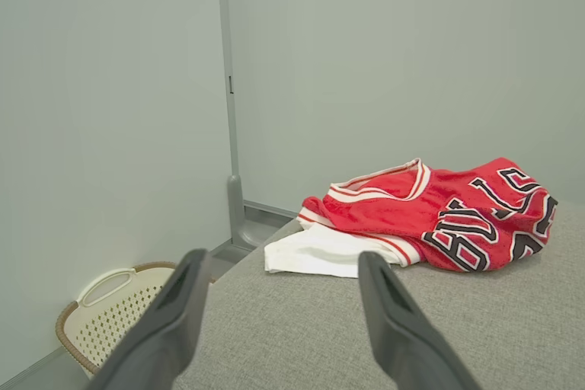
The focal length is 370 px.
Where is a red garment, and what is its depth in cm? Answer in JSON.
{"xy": [467, 218], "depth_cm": 32.6}
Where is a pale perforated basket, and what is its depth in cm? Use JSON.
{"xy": [94, 321], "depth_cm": 63.0}
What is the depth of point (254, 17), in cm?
89.4
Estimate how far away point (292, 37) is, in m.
0.870
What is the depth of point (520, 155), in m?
0.742
